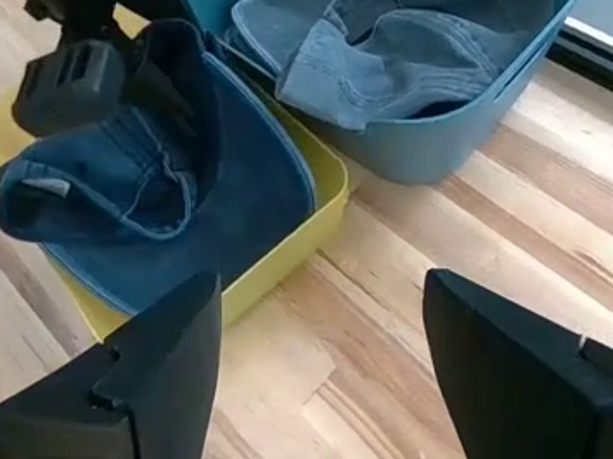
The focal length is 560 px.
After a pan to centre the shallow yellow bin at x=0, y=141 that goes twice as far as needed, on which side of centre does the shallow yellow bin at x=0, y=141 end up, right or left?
right
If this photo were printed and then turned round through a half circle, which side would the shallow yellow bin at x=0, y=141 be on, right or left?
right
